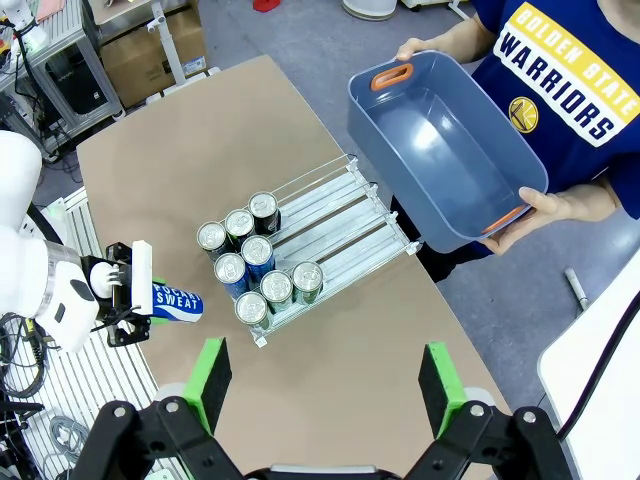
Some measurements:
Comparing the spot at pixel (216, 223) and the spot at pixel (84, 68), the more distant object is the spot at pixel (84, 68).
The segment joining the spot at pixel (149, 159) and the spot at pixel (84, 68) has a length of 1.6 metres.
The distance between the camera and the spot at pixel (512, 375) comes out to 1.6 metres.
